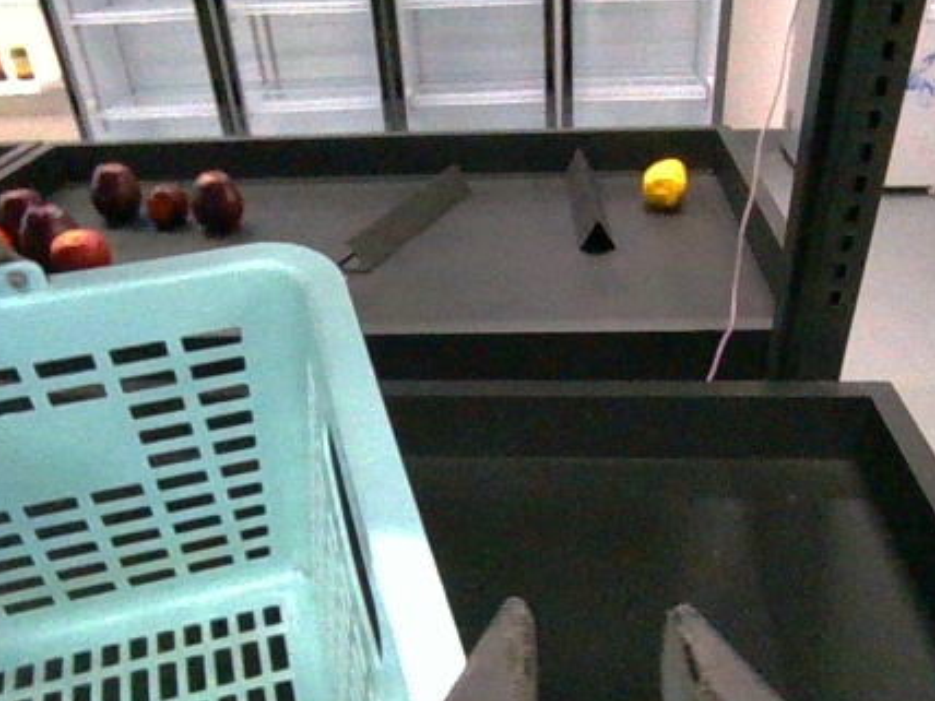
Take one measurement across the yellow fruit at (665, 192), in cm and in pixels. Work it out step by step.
Real size ≈ 8.4 cm
Endpoints: (665, 158), (665, 212)
Size in the image = 212 − 158 = 54 px
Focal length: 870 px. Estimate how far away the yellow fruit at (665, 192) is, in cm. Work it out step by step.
Depth = focal length × real size ÷ size in the image = 870 × 8.4 ÷ 54 = 135.3 cm
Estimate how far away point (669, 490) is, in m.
0.792
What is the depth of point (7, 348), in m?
0.362
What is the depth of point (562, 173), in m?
1.499
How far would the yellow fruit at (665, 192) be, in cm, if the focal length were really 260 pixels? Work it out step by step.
Depth = focal length × real size ÷ size in the image = 260 × 8.4 ÷ 54 = 40.4 cm
